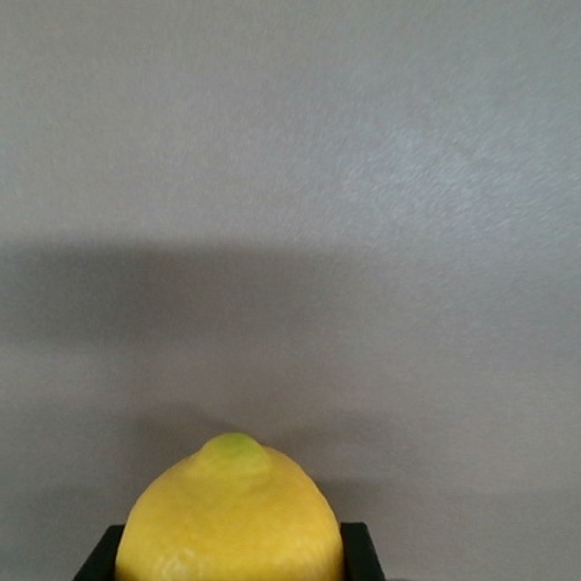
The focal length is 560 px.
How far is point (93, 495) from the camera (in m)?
0.186
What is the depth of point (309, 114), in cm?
16.0
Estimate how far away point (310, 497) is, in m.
0.134
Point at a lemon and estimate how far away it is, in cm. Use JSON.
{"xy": [230, 555], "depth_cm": 11.5}
